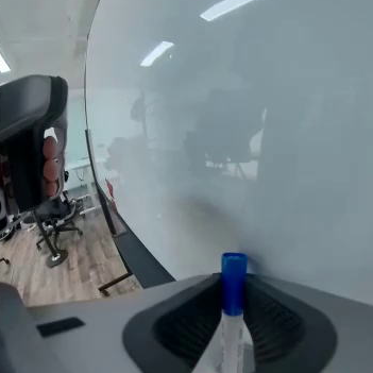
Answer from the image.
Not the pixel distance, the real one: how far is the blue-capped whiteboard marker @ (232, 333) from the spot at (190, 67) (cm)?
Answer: 21.0cm
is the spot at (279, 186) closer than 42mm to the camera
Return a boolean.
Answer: false
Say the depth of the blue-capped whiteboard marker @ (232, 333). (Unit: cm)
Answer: 9.3cm
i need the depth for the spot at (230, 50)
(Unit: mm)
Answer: 80mm
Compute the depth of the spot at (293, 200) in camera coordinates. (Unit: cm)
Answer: 6.8cm
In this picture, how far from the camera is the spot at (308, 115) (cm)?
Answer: 5.4cm
